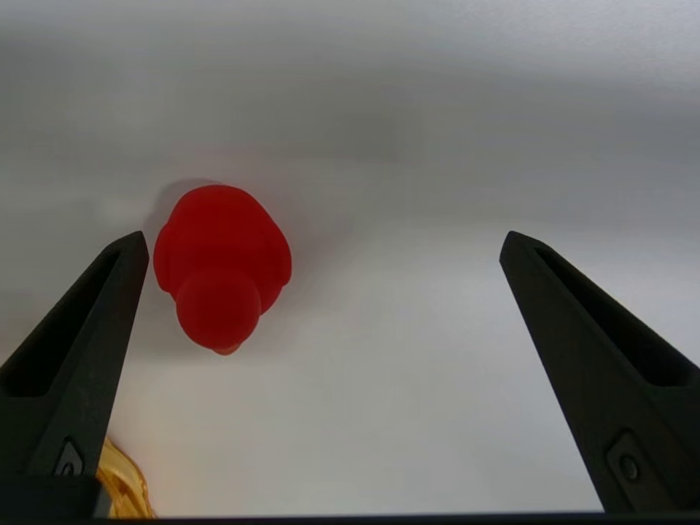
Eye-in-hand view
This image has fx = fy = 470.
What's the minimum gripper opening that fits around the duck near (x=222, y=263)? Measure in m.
Probably around 0.04 m.

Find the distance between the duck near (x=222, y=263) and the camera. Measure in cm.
Around 15 cm.

